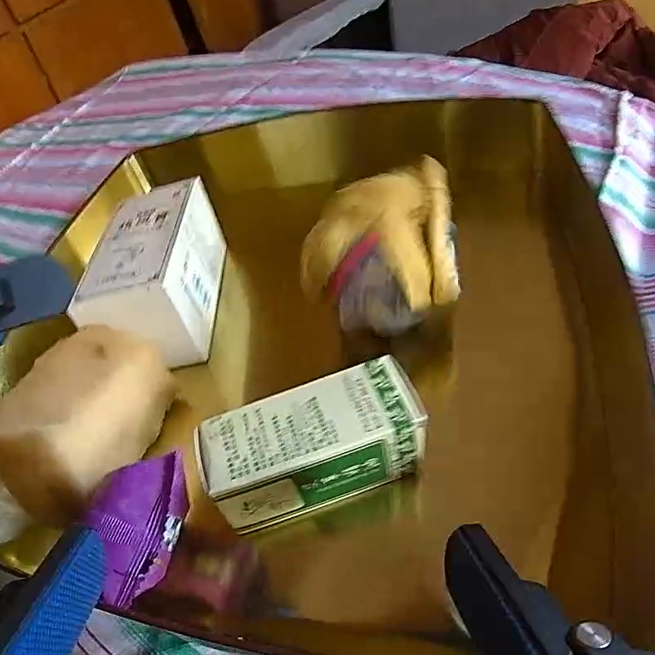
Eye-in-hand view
Could you tell me how long the green box at [315, 443] is in the real world (meters)?

0.073 metres

In this picture, how far from the camera is the green box at [315, 443] (meters)?

0.156 metres

The green box at [315, 443] — how wide is it in reality (meters)?

0.042 metres

